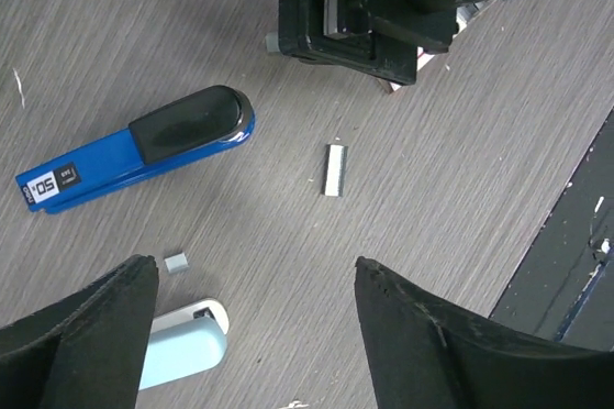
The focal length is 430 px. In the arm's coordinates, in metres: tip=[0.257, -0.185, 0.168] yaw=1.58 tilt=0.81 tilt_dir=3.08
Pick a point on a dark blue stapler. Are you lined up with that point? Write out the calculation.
Dark blue stapler: pixel (212, 121)
Going straight down, the gripper lands at: (239, 223)
Gap right in the picture ≈ -0.016 m
Gap up in the picture ≈ 0.061 m
Picture right, in the arm's axes = (cos(yaw), sin(yaw)) = (cos(1.58), sin(1.58)) = (-0.009, 1.000)
Picture up, in the arm's axes = (-sin(yaw), cos(yaw)) = (-1.000, -0.009)
Move = gap right × picture right + gap up × picture up = -0.016 × (-0.009, 1.000) + 0.061 × (-1.000, -0.009) = (-0.061, -0.017) m
Goal = tip + move = (0.257, -0.185) + (-0.061, -0.017) = (0.196, -0.202) m
Length of the move = √((-0.061)² + (-0.017)²) = 0.063 m
Lined up (within 0.02 m)? 0.063 ≥ 0.02, so no
